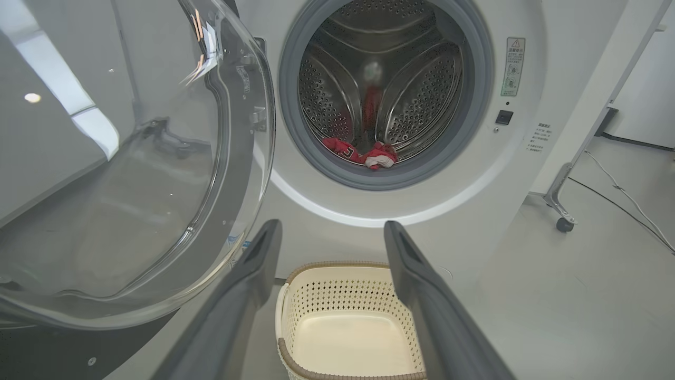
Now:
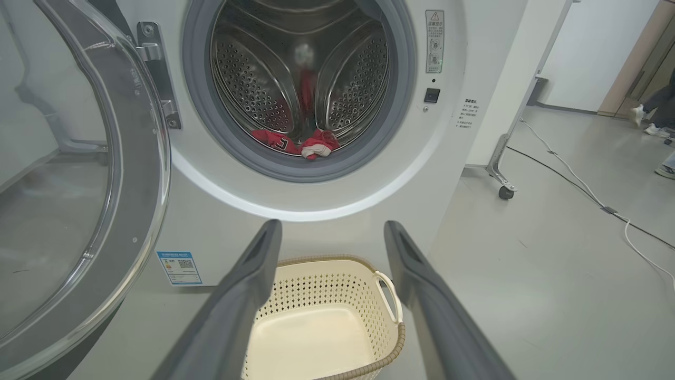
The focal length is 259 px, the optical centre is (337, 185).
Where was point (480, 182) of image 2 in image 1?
[536, 211]
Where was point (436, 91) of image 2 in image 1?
[509, 113]
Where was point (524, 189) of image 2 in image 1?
[585, 222]
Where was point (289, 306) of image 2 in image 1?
[334, 306]
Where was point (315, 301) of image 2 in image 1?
[359, 306]
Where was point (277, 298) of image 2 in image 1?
[323, 297]
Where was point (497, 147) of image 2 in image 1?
[558, 176]
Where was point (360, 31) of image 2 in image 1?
[429, 52]
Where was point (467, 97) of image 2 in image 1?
[541, 121]
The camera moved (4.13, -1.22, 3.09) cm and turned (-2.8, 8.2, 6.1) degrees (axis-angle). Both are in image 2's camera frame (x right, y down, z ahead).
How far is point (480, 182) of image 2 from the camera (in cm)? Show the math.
In image 1: (536, 211)
Lens distortion: small
Without the rotation = (536, 211) rotated by (2.8, -8.2, -6.1) degrees = (483, 179)
Parallax in x = 483 − 480 = 3 px, too small to triangulate
Depth by eye ≈ 111.6 cm
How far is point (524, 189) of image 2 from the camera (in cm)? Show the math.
In image 1: (585, 222)
Lens distortion: too large to triangulate
Depth by eye ≈ 110.9 cm
